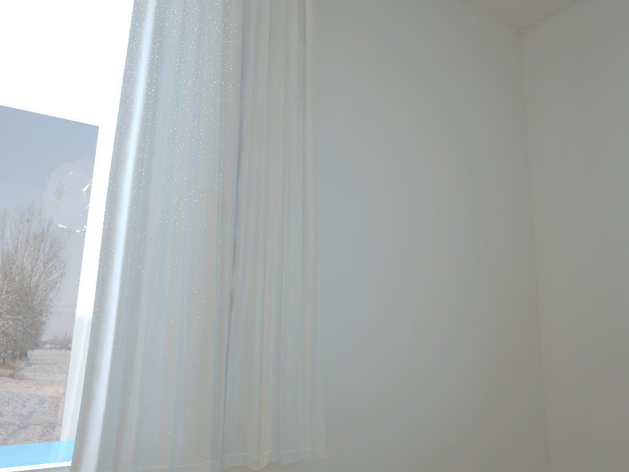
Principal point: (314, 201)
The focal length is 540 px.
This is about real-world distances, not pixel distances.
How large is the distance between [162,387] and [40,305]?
1.41ft

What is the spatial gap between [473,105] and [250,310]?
5.33 ft

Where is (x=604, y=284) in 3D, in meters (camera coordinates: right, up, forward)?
(1.32, -0.38, 2.48)

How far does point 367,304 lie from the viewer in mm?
2129

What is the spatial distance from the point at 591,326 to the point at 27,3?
2.60 meters

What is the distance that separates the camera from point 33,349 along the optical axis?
155cm

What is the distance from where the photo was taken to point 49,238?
1.63 m

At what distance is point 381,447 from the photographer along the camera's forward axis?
6.72 ft

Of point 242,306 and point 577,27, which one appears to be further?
point 577,27

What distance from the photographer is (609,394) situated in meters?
2.38

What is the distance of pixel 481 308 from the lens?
2493 mm

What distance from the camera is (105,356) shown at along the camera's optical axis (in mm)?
1502

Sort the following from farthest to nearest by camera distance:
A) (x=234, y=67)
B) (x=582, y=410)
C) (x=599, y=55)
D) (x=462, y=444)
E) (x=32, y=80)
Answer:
(x=599, y=55)
(x=582, y=410)
(x=462, y=444)
(x=234, y=67)
(x=32, y=80)

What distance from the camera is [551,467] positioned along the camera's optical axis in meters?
2.55

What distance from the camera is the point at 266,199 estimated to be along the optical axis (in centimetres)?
188

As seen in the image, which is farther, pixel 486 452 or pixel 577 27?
pixel 577 27

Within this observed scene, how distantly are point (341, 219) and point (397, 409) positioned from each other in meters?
0.77

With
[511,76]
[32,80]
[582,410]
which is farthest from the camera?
[511,76]

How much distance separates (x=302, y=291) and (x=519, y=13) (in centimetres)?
201

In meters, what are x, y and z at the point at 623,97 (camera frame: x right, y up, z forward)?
(1.44, 0.49, 2.53)

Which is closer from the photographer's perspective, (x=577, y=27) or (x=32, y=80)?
(x=32, y=80)

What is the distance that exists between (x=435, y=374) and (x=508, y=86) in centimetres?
159

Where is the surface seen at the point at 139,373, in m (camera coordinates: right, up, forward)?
(-0.49, -0.47, 1.50)
